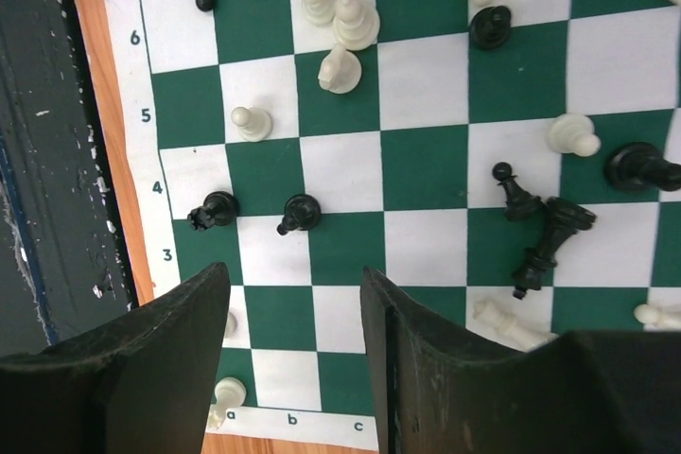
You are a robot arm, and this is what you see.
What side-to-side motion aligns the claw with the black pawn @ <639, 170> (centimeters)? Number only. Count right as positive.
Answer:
+13.4
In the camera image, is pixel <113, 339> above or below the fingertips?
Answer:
below
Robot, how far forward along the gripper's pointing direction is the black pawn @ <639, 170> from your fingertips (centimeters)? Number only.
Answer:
3.5
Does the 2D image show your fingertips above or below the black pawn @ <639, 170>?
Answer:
below
